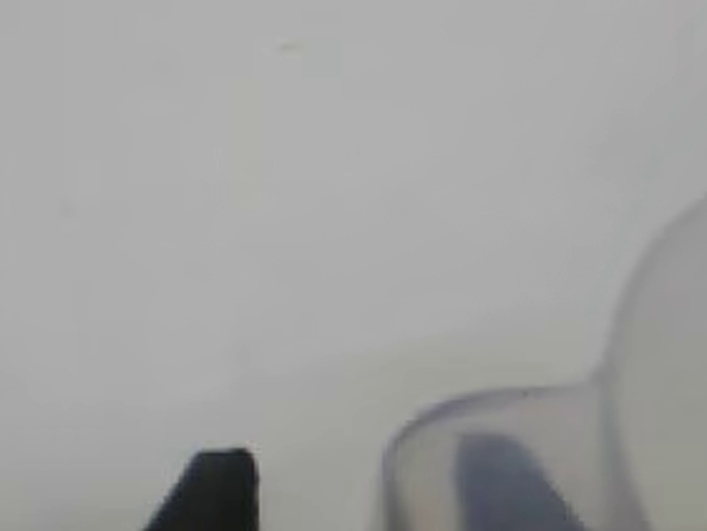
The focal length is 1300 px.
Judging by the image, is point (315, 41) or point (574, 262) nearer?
point (574, 262)

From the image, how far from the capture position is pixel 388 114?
0.862ft

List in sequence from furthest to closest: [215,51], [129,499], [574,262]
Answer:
[215,51], [574,262], [129,499]

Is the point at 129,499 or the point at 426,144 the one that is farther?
the point at 426,144

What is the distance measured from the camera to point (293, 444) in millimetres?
204

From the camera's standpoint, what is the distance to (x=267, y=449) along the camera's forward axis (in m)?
0.203

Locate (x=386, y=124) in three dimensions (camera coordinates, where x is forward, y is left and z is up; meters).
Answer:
(0.260, -0.007, 0.028)

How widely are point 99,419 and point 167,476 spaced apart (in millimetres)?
17

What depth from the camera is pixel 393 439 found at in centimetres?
20.5

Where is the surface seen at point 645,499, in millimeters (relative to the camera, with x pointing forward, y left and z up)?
(195, -44, -35)

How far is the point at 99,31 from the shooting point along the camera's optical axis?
282mm

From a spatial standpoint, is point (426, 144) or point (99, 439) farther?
point (426, 144)

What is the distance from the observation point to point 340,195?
246mm

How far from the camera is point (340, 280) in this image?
230 mm

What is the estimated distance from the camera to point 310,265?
0.763 feet

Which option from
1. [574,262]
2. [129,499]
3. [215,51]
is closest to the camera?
[129,499]

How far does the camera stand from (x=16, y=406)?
0.209 meters

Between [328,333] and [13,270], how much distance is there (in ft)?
0.190

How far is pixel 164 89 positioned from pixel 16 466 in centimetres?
9.6

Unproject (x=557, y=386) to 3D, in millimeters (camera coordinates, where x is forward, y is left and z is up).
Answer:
(212, -33, -20)

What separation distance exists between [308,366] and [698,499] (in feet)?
0.213

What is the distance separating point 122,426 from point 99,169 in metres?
0.063

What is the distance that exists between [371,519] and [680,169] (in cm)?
9.8
